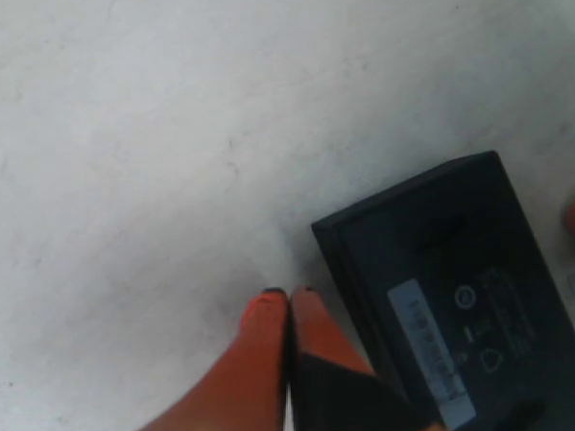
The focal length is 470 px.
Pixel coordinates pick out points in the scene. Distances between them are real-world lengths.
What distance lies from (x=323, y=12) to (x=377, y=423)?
0.408ft

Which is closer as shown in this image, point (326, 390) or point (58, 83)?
point (326, 390)

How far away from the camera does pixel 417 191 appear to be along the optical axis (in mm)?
129

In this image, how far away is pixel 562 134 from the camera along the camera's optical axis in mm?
165

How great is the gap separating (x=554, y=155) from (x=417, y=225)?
7.1 centimetres

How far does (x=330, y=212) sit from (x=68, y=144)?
0.258 ft

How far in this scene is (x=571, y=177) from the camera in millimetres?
165

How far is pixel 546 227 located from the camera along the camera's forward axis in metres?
0.162

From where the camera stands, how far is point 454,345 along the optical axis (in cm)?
12.9

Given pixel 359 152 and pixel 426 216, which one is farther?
pixel 359 152

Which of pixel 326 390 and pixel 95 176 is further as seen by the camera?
pixel 95 176

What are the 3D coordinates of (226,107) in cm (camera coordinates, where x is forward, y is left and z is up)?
(14.2, 1.9, 3.3)

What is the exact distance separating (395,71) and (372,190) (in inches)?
1.57

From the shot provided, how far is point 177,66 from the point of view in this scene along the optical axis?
0.456ft

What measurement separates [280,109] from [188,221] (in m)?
0.044

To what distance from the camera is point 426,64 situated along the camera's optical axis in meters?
0.155

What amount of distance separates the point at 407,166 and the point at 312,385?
0.094 m

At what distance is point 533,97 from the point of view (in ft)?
0.535

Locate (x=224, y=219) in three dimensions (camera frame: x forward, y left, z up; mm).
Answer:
(140, 19, -1)

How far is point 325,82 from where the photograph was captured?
0.148 meters

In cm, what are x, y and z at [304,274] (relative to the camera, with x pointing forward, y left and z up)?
(14.5, -0.5, -1.8)
